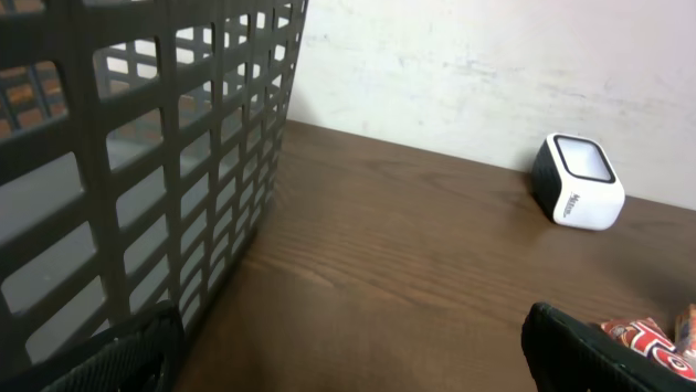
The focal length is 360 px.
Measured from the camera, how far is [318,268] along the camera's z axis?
1.121 feet

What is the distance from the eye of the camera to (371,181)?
49.5 centimetres

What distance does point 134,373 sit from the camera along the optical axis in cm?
7.9

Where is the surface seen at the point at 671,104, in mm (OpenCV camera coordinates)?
(468, -133, 511)

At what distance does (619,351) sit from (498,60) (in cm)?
53.9

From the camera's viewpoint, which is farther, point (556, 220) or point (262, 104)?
point (556, 220)

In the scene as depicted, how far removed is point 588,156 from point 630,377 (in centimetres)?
51.9

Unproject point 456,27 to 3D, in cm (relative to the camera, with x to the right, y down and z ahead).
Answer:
(15.7, -24.3, 51.3)

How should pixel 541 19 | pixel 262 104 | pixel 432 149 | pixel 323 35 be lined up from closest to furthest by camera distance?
pixel 262 104 < pixel 541 19 < pixel 323 35 < pixel 432 149

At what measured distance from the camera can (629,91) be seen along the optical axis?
51.2 cm

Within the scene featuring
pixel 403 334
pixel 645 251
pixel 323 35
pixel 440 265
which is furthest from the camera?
pixel 323 35

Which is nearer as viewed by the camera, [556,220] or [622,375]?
[622,375]

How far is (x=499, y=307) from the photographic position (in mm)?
337

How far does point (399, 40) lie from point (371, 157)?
18.0 cm

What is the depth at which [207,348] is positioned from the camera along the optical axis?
0.258m

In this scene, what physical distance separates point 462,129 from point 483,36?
14.2cm

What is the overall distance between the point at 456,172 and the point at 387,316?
1.047ft

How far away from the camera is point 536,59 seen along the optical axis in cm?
51.4

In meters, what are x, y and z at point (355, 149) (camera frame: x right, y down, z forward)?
(0.012, -0.074, 0.572)

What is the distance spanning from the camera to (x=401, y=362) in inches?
10.76

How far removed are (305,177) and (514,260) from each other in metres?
0.273

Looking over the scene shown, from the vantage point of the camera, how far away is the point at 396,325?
302mm

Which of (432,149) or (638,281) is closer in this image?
(638,281)
